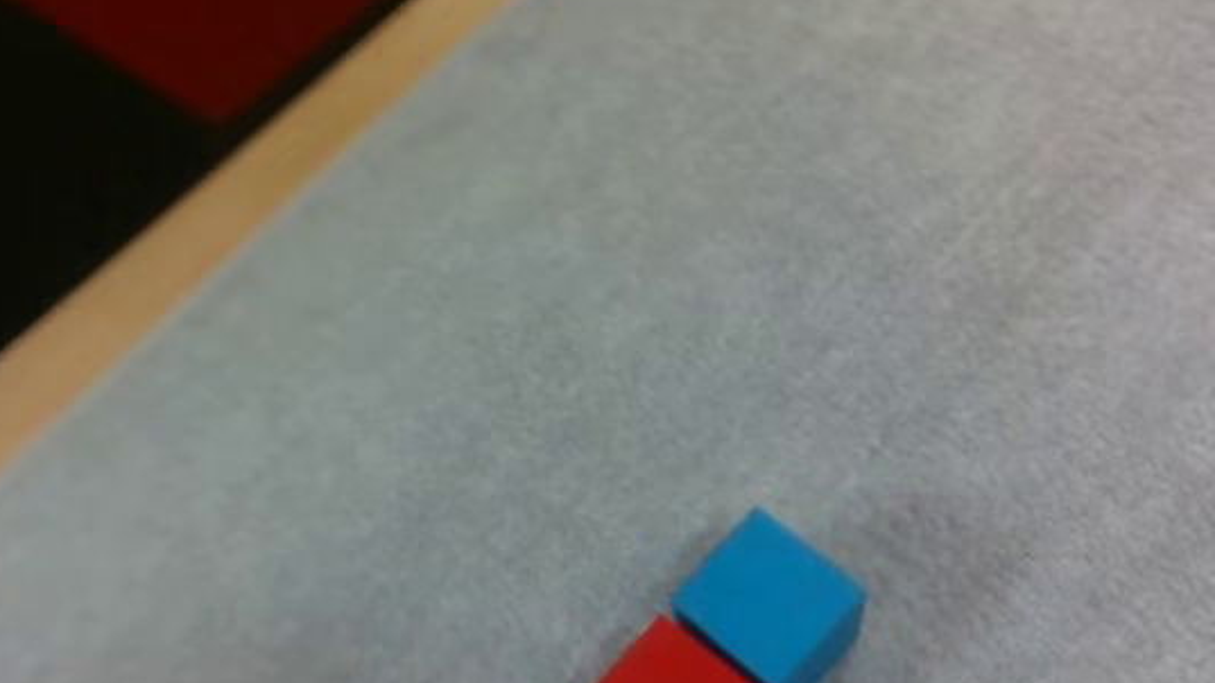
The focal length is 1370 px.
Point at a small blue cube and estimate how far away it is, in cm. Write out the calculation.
Position in the image: (770, 602)
Edge pixels: (708, 556), (830, 664)
Span in pixels = √((830 − 708)² + (664 − 556)²) = 163 px
True span ≈ 4.5 cm
Depth = focal length × true span / span in pixels = 1370 × 4.5 / 163 = 37.8 cm
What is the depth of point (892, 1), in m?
0.510
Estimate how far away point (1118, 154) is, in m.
0.468
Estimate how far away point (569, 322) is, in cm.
46.9
